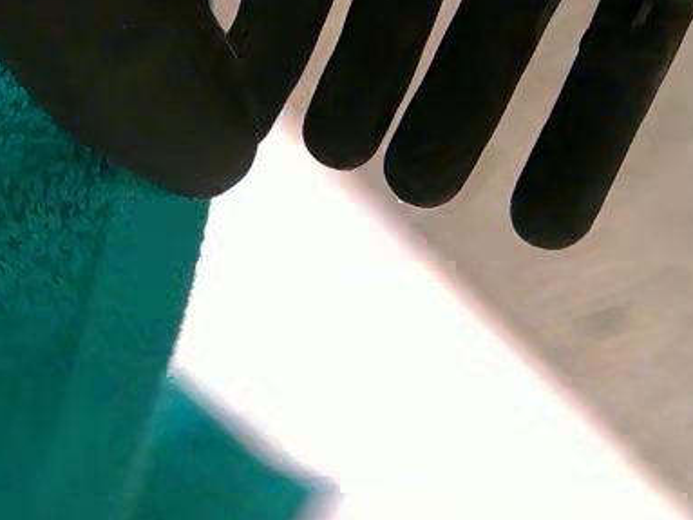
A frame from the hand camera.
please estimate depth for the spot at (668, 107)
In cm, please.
About 57.6 cm.
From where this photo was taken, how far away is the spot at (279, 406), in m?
0.355 m or so.
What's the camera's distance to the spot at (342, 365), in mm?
About 422 mm from the camera.
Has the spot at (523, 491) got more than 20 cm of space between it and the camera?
Yes
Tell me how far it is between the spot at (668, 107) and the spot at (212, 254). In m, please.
0.392 m
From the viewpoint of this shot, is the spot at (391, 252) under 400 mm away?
No
